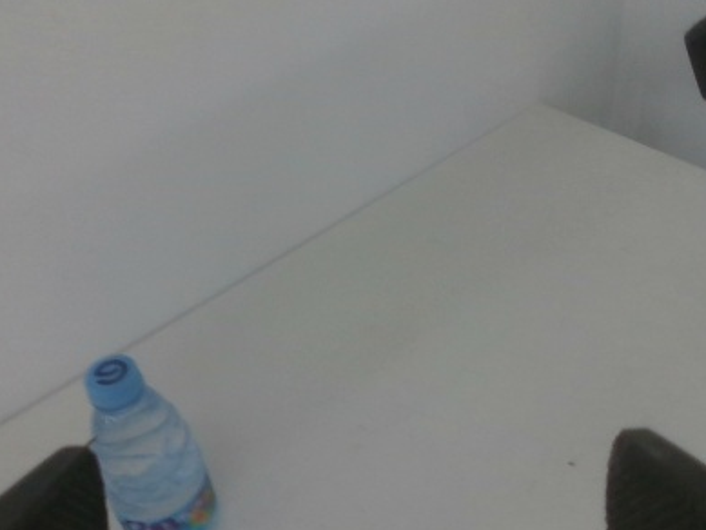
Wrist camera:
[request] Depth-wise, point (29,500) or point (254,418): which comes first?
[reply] point (29,500)
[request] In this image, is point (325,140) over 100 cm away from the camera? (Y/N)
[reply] N
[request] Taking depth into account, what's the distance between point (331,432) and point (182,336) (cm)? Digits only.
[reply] 18.6
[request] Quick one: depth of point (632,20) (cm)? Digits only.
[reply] 96.5
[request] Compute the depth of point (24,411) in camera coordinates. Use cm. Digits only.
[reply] 68.8
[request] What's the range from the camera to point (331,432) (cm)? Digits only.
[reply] 63.5
